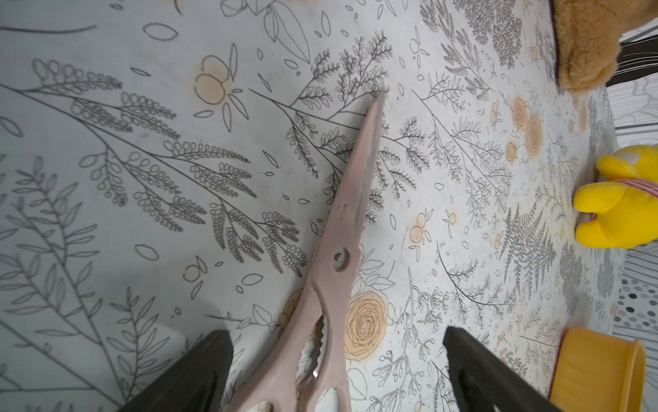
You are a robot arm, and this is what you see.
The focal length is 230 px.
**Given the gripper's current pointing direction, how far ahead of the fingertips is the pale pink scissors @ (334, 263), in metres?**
0.029 m.

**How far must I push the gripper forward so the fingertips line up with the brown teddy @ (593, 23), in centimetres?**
Something like 22.1 cm.

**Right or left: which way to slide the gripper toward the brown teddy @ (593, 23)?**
Looks like right.

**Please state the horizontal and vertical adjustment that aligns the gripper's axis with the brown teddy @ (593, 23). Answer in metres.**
Move 0.259 m to the right and 0.137 m up.

